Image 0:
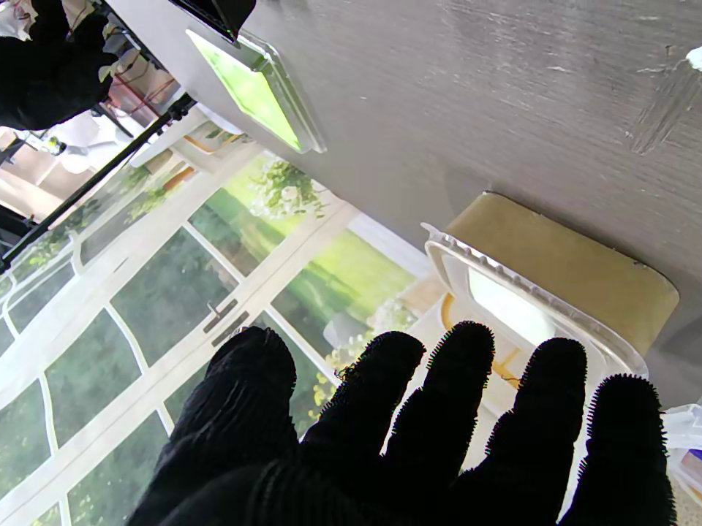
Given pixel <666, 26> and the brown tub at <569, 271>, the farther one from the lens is the brown tub at <569, 271>.
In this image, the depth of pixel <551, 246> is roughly 254 mm.
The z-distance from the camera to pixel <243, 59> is 411 mm.
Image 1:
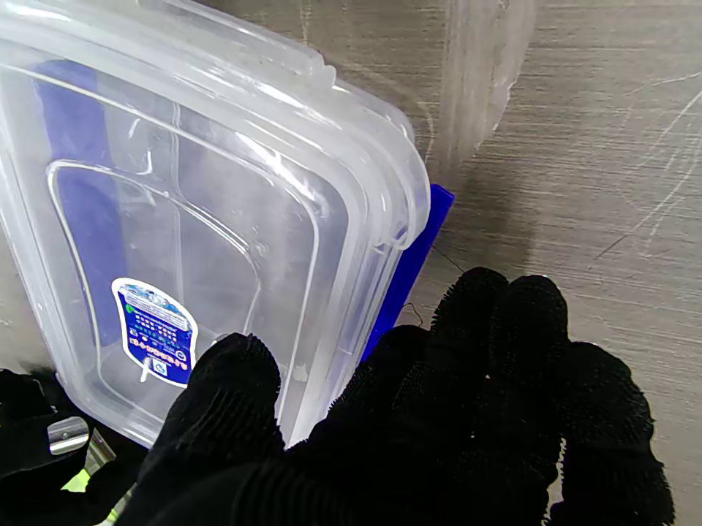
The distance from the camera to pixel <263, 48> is 148 mm.
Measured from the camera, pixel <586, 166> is 138 mm away.
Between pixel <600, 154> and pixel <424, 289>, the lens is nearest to pixel <600, 154>.
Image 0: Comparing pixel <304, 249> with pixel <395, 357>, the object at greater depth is pixel <304, 249>.
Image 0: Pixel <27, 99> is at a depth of 244 mm.
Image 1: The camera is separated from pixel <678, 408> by 173 mm.
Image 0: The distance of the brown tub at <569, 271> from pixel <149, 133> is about 1116 mm.
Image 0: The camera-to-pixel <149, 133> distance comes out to 1077 mm.
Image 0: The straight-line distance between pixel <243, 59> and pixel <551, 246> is 342 mm.
